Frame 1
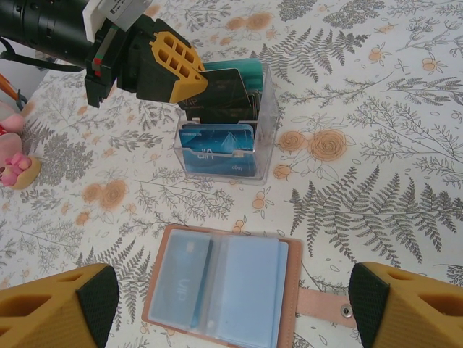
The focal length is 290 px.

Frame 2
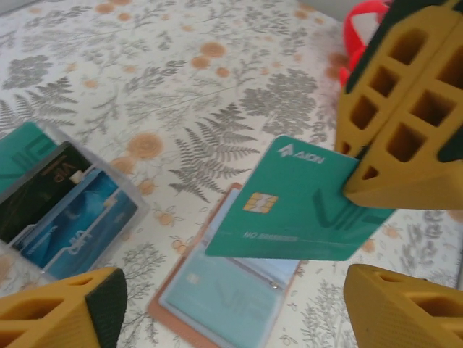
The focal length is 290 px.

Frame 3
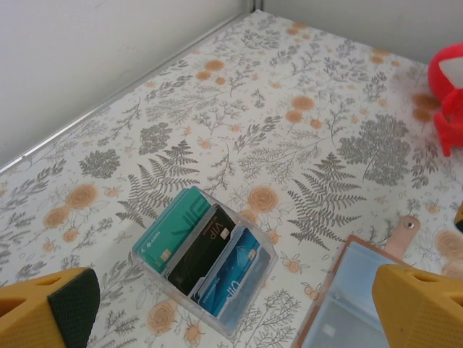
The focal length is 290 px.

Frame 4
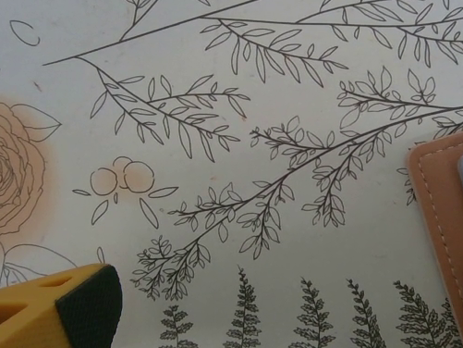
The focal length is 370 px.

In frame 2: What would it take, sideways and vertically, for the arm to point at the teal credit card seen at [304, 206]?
Right by 0.026 m, then up by 0.015 m.
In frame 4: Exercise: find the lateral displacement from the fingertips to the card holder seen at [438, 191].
Right by 0.039 m.
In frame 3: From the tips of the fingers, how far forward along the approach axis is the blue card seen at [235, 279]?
0.150 m.
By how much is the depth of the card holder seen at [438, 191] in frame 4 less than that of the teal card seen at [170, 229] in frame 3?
0.197 m.
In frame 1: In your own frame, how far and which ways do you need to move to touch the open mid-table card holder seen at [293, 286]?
Right by 0.056 m, then down by 0.137 m, then forward by 0.119 m.
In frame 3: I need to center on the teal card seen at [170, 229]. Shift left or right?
Left.
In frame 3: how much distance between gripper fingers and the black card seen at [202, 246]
0.207 m.
